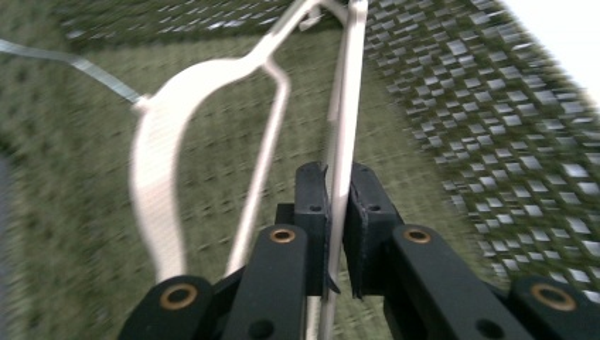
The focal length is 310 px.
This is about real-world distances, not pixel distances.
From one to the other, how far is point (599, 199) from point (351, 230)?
15.3cm

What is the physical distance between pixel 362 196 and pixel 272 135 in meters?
0.16

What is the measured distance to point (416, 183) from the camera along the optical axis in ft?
0.81

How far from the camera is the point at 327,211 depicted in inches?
3.27

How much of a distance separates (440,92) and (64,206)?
253 mm

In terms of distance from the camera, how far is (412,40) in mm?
245

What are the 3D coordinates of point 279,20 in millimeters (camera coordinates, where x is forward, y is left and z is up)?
(282, 19, 138)

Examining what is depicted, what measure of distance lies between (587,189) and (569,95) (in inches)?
1.93

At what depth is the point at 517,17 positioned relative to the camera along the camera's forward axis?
170mm

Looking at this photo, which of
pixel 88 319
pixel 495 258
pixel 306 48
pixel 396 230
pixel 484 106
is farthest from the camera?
pixel 306 48

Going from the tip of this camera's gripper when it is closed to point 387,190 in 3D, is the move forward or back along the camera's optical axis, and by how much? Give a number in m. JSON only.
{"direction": "forward", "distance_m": 0.125}

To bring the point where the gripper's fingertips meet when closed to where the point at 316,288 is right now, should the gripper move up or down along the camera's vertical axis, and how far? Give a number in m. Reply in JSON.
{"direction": "down", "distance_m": 0.023}

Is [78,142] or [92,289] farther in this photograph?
[78,142]

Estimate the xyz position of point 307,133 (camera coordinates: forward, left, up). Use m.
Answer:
(0.248, -0.006, 0.029)

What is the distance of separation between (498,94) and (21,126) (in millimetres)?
253

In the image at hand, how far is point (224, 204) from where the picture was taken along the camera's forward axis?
0.686 ft

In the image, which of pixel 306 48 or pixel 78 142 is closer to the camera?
pixel 78 142

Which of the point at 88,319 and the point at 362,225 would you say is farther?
the point at 88,319

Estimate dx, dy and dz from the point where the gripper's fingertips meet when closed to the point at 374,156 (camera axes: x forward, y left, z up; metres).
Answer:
(0.137, -0.051, 0.018)

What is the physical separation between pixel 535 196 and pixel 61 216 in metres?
0.26

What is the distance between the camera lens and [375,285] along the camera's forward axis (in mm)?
79

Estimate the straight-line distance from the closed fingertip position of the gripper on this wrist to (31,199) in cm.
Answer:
12.4

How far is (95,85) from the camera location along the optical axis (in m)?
0.23

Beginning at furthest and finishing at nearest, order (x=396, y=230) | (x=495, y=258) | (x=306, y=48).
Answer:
(x=306, y=48)
(x=495, y=258)
(x=396, y=230)

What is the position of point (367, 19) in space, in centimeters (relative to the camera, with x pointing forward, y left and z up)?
(28.6, -6.3, 14.1)

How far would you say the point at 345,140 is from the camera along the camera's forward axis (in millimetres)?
88

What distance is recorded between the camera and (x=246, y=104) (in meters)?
0.25
